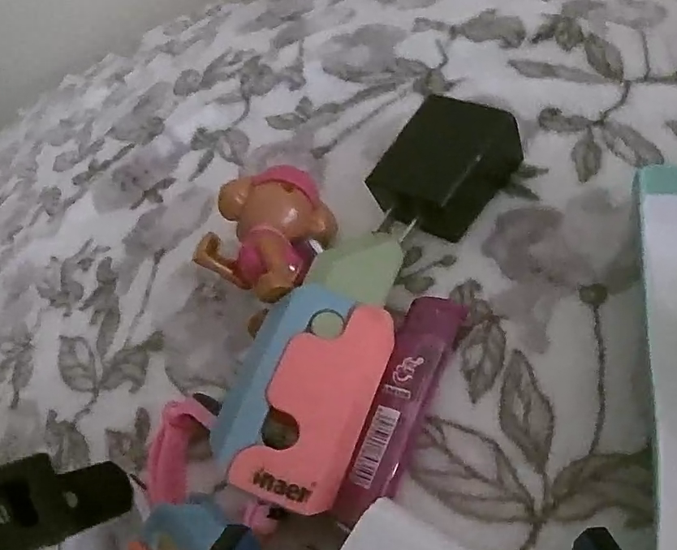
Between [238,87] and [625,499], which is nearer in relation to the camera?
[625,499]

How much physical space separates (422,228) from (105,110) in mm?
379

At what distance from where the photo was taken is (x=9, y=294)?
1.058 ft

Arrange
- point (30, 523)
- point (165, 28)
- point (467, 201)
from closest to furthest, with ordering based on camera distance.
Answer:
1. point (30, 523)
2. point (467, 201)
3. point (165, 28)

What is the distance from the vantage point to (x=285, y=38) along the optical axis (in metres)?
0.343

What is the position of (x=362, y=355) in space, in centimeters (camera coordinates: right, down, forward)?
(0.7, 2.4, 14.8)

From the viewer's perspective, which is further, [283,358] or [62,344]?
[62,344]

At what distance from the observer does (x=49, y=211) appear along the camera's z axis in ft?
1.199

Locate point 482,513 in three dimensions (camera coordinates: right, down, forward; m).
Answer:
(0.041, 0.069, 0.128)

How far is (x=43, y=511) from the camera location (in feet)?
0.303

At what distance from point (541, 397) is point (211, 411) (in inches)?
4.39

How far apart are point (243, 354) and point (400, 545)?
106mm

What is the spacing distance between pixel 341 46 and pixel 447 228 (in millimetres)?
186

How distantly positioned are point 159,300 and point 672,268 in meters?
0.219

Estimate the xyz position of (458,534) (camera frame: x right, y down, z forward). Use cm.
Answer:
(3.4, 7.5, 12.8)

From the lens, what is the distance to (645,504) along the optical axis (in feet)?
0.362

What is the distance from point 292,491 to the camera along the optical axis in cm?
12.5

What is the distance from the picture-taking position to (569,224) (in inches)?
6.70

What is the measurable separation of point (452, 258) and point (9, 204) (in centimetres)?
46.6

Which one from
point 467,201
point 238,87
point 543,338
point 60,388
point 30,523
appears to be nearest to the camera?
point 30,523

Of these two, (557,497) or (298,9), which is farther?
(298,9)

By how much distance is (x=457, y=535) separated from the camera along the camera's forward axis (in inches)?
5.03

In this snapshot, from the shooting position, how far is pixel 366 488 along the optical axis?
0.136 meters
